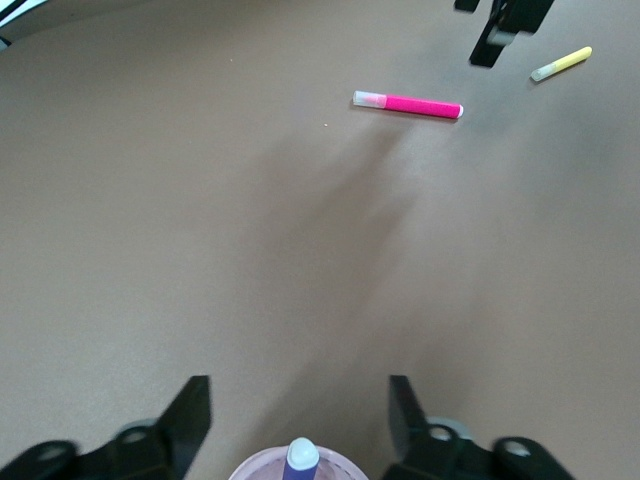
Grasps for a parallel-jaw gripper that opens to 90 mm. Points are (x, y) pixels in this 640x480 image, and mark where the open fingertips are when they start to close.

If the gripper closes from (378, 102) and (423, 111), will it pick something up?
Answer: No

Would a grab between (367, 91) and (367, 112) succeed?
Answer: No

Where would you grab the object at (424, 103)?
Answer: [[415, 123], [422, 96]]

